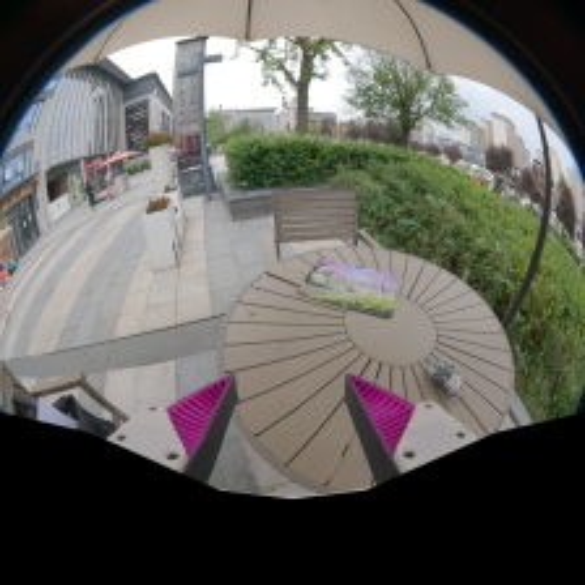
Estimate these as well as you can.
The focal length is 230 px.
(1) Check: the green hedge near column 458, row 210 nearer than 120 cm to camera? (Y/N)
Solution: N
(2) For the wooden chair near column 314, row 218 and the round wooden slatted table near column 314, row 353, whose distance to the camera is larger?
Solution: wooden chair
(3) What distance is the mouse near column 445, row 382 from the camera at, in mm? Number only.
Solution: 370
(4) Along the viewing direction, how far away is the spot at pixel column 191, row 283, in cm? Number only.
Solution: 205.4
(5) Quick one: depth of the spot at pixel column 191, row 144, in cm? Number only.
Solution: 378.0
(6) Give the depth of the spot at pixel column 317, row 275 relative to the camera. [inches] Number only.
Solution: 28.3
